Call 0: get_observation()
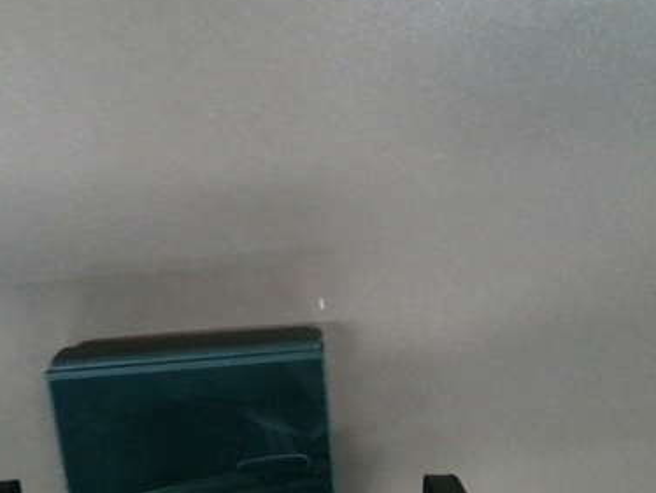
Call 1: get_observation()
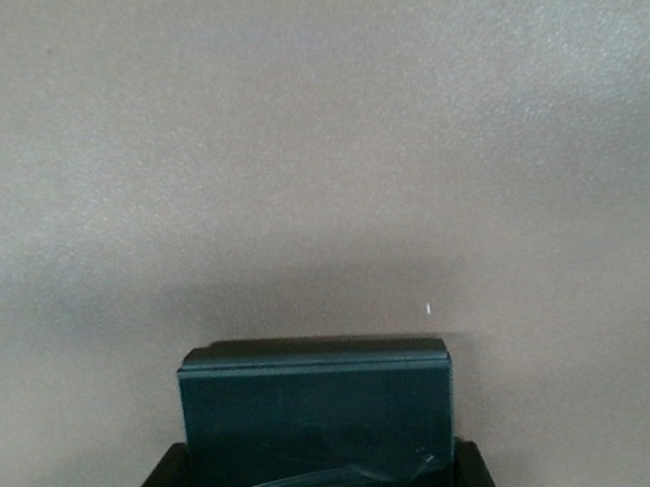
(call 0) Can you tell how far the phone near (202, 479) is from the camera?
17.5 cm.
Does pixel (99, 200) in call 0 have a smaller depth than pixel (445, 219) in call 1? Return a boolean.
False
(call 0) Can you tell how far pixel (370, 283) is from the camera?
18.3 cm.
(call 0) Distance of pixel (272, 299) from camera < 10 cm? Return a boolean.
False
